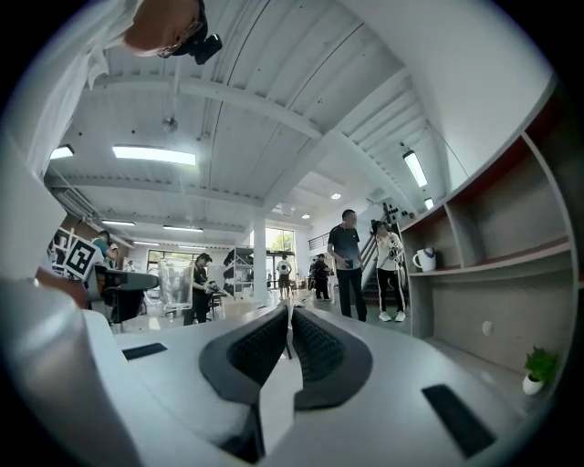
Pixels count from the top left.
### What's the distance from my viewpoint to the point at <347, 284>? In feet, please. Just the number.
5.9

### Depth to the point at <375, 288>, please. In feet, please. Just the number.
10.0

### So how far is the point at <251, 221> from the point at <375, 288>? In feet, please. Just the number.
12.9

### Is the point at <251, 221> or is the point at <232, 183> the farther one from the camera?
point at <251, 221>

